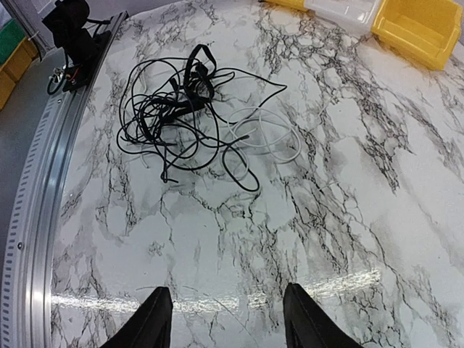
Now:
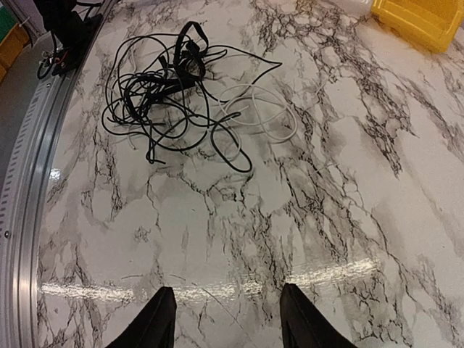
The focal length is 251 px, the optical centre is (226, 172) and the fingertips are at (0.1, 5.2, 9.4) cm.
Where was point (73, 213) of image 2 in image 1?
[88, 227]
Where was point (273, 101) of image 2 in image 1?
[279, 123]
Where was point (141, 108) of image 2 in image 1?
[154, 129]
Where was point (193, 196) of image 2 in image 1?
[204, 213]
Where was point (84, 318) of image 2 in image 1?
[99, 327]
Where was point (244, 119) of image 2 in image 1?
[252, 141]
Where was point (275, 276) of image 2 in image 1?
[280, 287]
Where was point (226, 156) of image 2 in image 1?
[235, 175]
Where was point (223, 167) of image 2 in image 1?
[232, 186]
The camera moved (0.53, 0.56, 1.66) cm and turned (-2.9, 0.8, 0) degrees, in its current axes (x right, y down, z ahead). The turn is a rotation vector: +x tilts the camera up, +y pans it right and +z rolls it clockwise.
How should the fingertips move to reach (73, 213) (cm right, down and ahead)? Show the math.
Match in image 1: (88, 227)
Lens distortion: too large to triangulate
Estimated depth: about 23.5 cm
Right of the camera: about -16.6 cm
Down from the camera: about 4.5 cm
From the fingertips = (right, down, depth) - fingertips = (-16.6, 4.5, 23.5) - (0.1, 5.2, 9.4) = (-16.7, -0.7, 14.1) cm
Between the fingers? no
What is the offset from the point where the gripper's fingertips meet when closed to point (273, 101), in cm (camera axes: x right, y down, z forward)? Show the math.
Match in image 1: (279, 123)
Lens distortion: small
Corrected for the turn = (279, 123) rotated by (2.9, -0.8, 0) degrees = (276, 110)
Parallax in y = 110 - 101 = 9 px, too small to triangulate
Estimated depth: about 24.7 cm
Right of the camera: about 4.9 cm
Down from the camera: about -7.2 cm
From the fingertips = (right, down, depth) - fingertips = (4.9, -7.2, 24.7) - (0.1, 5.2, 9.4) = (4.8, -12.4, 15.3) cm
Between the fingers? no
